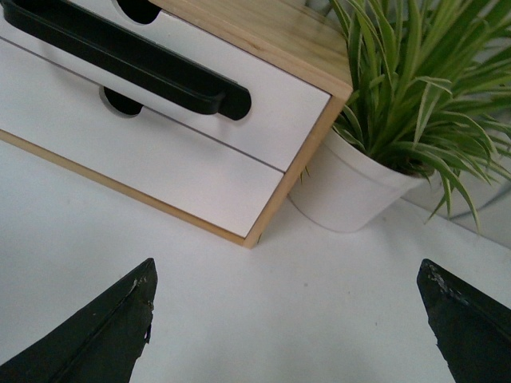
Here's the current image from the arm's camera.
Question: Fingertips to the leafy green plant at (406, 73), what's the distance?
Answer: 30.4 centimeters

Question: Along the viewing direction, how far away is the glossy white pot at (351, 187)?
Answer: 38.6 centimeters

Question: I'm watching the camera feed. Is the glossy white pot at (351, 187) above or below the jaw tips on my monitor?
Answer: above

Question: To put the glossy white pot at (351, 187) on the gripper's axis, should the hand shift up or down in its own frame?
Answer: down

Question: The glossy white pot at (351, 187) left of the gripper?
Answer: no

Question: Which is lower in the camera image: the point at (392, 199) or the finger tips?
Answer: the finger tips

